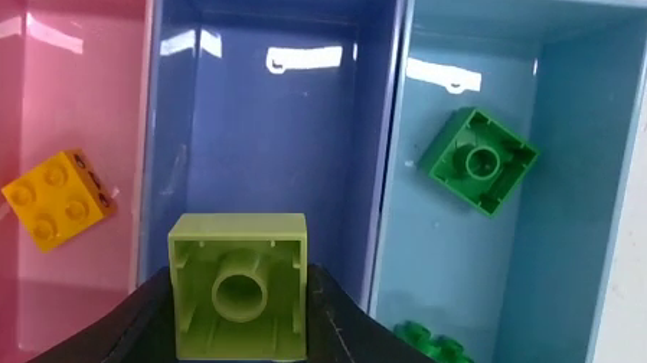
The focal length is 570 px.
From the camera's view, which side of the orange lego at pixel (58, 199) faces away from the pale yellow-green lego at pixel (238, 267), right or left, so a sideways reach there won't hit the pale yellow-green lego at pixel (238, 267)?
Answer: Left.
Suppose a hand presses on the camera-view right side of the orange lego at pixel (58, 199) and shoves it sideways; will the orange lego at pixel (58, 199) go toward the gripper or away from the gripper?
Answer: Away from the gripper.
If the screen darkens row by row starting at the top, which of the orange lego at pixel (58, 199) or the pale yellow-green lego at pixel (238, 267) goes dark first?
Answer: The orange lego.
